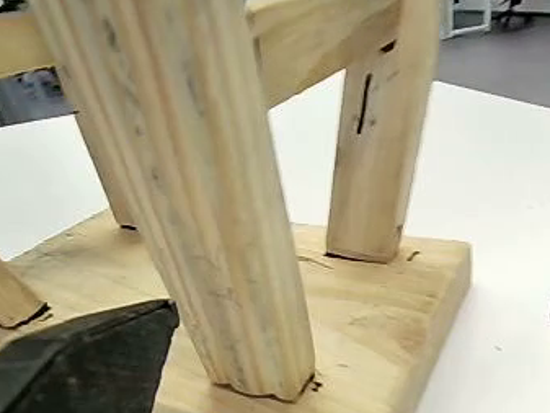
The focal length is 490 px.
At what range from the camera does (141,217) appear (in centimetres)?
14.5

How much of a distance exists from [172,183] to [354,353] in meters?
0.099

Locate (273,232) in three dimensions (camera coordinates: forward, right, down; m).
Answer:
(0.138, 0.000, 0.007)

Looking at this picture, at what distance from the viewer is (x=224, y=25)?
11.2cm

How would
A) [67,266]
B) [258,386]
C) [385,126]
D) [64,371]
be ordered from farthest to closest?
[67,266] → [385,126] → [258,386] → [64,371]

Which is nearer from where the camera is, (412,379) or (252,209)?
(252,209)

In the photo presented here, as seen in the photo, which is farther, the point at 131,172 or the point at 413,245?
the point at 413,245

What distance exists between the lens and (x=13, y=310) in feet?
0.833

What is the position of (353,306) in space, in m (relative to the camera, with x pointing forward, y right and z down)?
(0.213, 0.034, 0.044)

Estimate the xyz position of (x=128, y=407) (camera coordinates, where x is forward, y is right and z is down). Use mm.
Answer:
(84, -25, 34)

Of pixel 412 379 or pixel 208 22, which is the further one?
pixel 412 379

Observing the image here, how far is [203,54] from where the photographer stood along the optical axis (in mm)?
111

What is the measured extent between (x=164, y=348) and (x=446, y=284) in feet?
0.505

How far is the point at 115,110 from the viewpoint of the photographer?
12.4 cm

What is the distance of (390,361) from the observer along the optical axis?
0.576 ft

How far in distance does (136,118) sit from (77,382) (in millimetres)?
67

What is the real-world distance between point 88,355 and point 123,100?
0.211 feet

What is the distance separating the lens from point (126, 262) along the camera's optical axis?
0.295 metres

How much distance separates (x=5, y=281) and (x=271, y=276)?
0.548 feet

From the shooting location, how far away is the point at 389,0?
0.199m

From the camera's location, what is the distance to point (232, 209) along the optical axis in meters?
0.128

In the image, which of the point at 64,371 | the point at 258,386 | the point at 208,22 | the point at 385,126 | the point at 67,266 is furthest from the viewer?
the point at 67,266

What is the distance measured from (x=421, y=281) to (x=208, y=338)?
0.109 m
